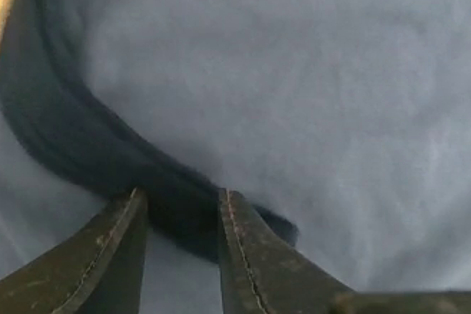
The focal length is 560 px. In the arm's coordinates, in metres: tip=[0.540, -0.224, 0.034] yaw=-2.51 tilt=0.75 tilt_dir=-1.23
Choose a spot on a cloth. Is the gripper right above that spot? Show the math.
Cloth: pixel (365, 5)
Going straight down, the gripper lands at: (174, 192)
Offset right in the image ≈ 0.054 m
Offset up in the image ≈ 0.051 m
Image right, in the arm's axes = (cos(yaw), sin(yaw)) = (cos(-2.51), sin(-2.51)) = (-0.807, -0.590)
Image up, in the arm's axes = (-sin(yaw), cos(yaw)) = (0.590, -0.807)
Move = offset right · image right + offset up · image up = 0.054 · (-0.807, -0.590) + 0.051 · (0.590, -0.807) = (-0.013, -0.073) m
New position = tip + move = (0.540, -0.224) + (-0.013, -0.073) = (0.527, -0.297) m
Distance to move = √((-0.013)² + (-0.073)²) = 0.074 m
Lined up (within 0.02 m)? 0.074 ≥ 0.02, so no
